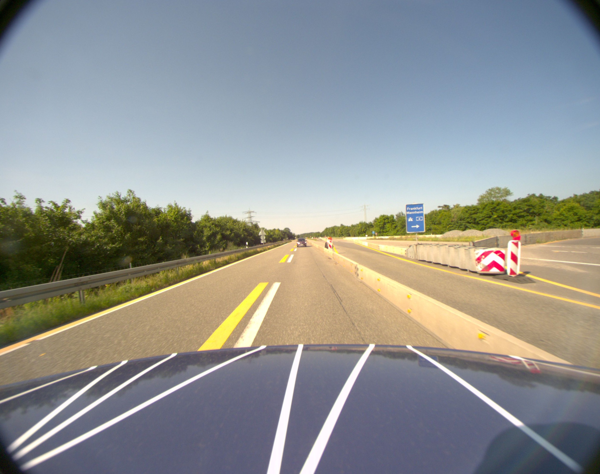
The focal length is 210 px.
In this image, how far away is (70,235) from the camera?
8.83 m

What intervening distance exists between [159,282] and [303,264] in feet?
23.5

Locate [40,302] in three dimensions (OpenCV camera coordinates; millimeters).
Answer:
(-5312, 1284, 4289)

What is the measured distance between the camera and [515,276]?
6.22 m

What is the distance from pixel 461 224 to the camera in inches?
2122

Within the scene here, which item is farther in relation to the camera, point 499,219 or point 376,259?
point 499,219

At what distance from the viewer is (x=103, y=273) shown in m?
9.78

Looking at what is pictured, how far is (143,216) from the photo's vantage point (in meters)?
14.1

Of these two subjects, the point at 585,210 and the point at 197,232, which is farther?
the point at 585,210

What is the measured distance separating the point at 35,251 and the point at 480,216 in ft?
225

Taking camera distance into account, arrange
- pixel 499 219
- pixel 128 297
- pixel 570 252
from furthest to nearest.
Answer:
pixel 499 219 → pixel 570 252 → pixel 128 297

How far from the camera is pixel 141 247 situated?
12.4m

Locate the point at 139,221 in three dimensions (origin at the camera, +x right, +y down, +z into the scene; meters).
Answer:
(-10.03, -1.11, 13.04)

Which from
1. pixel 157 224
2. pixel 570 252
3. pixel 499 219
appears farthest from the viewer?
pixel 499 219

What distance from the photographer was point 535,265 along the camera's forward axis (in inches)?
336

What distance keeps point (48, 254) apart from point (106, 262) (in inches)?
93.9

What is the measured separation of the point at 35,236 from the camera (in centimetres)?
791

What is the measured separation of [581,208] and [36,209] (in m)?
86.0

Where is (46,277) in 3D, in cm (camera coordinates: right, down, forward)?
(-983, 149, 815)

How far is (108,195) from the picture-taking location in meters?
12.9

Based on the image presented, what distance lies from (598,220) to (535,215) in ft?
29.0

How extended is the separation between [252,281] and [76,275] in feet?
24.7

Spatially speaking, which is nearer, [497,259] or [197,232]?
[497,259]
